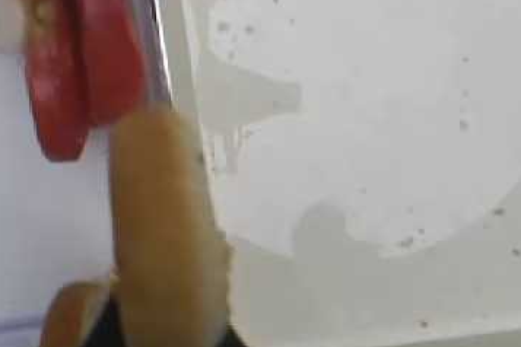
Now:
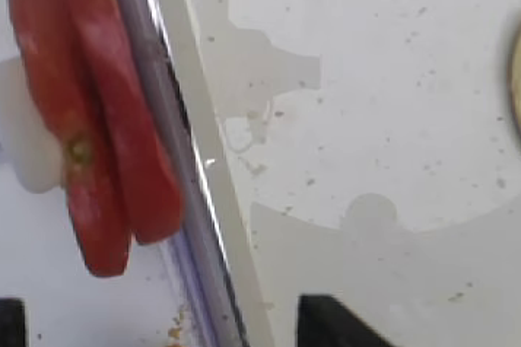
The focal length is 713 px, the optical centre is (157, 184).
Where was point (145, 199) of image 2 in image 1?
[106, 63]
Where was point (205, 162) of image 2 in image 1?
[172, 72]
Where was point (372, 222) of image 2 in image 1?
[335, 154]
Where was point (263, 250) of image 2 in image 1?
[221, 173]
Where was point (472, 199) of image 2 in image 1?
[436, 139]
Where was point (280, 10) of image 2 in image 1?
out of view
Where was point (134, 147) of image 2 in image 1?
[101, 2]
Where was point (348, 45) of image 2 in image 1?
out of view
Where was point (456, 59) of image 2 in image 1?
out of view
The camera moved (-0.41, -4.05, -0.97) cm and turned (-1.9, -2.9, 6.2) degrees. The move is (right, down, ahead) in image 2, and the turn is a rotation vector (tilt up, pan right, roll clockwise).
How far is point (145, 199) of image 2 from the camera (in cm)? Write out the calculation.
In image 1: (106, 63)
Lens distortion: small
Without the rotation = (106, 63) rotated by (1.9, 2.9, -6.2) degrees = (128, 43)
Disparity in y = 43 - 199 = -156 px
Pixels from centre = 43 - 184 = -141 px
Depth = (focal length * move down - pixels from centre * move ahead) / disparity = (713 * (-4.05) - (-141) * (-0.97)) / (-156) = (-2887.65 - 136.77) / (-156) = -3024.42 / (-156) = 19.4 cm
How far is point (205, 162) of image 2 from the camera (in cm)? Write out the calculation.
In image 1: (172, 72)
Lens distortion: small
Without the rotation = (172, 72) rotated by (1.9, 2.9, -6.2) degrees = (195, 45)
Disparity in y = 45 - 162 = -117 px
Pixels from centre = 45 - 184 = -139 px
Depth = (focal length * move down - pixels from centre * move ahead) / disparity = (713 * (-4.05) - (-139) * (-0.97)) / (-117) = (-2887.65 - 134.83) / (-117) = -3022.48 / (-117) = 25.8 cm
